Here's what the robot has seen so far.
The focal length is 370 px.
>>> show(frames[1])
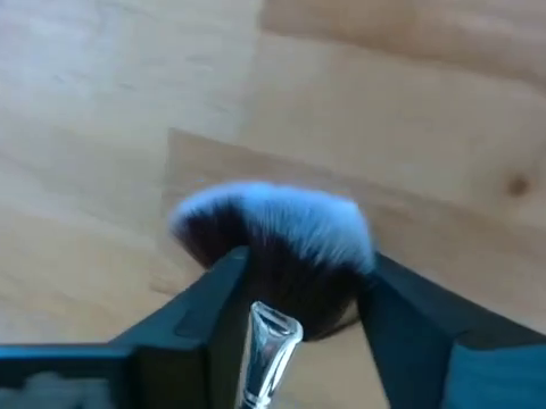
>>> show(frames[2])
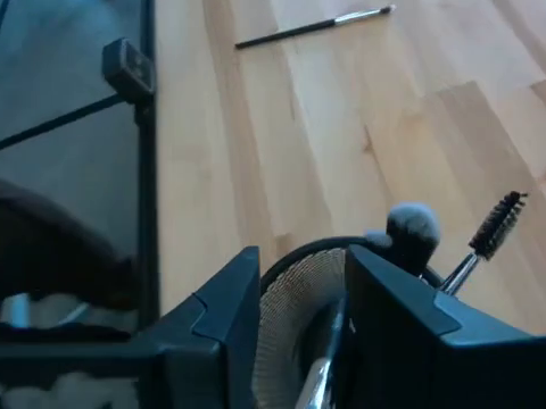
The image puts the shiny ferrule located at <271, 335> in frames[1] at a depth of 0.110 m.
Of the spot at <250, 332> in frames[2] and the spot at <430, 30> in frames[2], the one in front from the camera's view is the spot at <250, 332> in frames[2].
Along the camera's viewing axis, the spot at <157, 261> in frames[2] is 0.299 m out.
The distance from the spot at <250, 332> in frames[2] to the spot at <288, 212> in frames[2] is 0.202 m.
